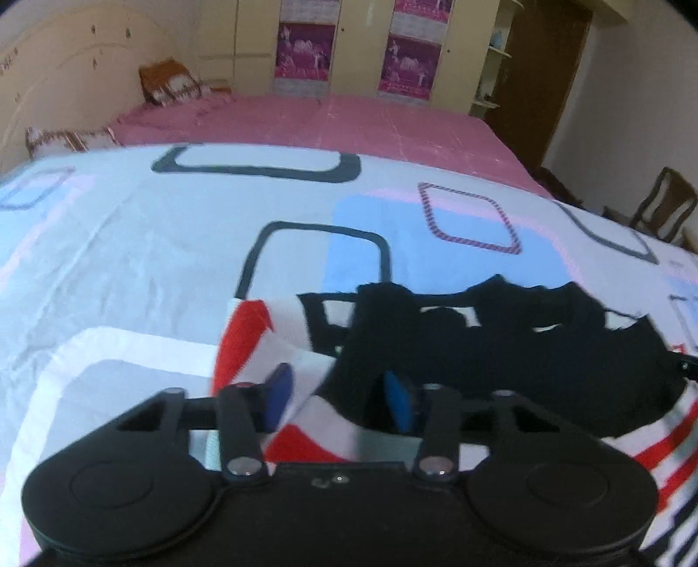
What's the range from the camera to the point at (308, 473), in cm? 5.8 centimeters
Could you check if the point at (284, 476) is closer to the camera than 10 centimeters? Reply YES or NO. YES
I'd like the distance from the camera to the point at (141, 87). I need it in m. 1.160 meters
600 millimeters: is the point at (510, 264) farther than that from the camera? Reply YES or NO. NO
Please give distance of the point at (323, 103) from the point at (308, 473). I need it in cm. 172.6 centimeters
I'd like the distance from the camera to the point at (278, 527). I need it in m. 0.044 meters
